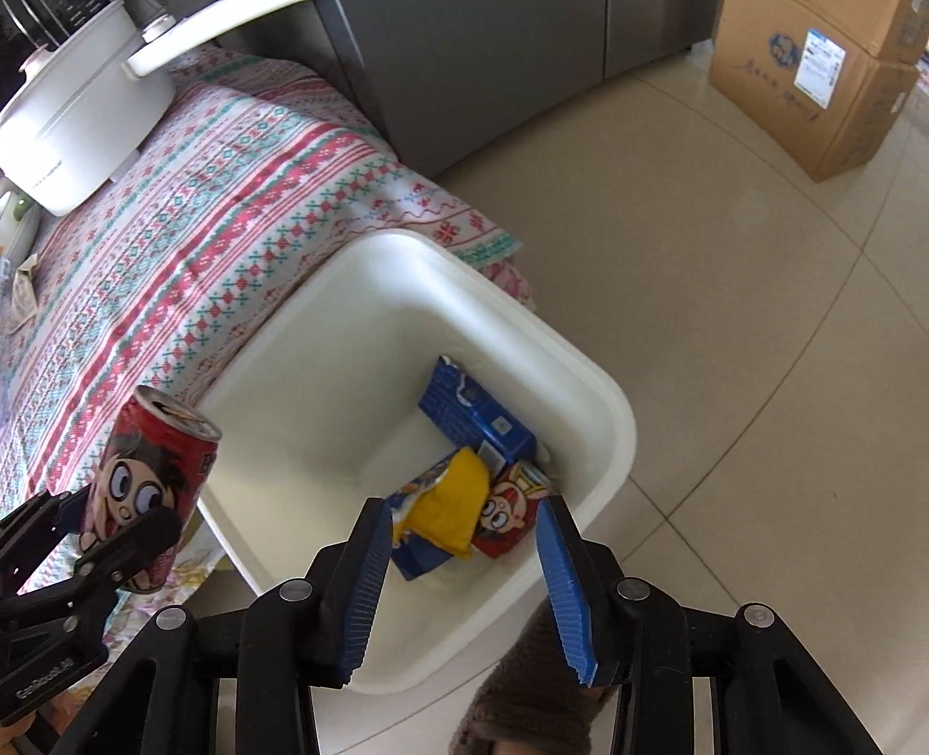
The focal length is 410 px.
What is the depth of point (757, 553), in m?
0.356
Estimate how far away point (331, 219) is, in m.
0.225
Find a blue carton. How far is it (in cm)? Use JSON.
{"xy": [465, 413], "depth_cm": 38.9}
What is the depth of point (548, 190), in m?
0.511
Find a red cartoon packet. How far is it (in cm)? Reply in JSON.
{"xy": [511, 517], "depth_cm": 34.5}
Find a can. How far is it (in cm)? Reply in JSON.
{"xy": [152, 500], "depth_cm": 12.3}
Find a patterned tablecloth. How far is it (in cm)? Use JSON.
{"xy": [233, 221], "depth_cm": 22.0}
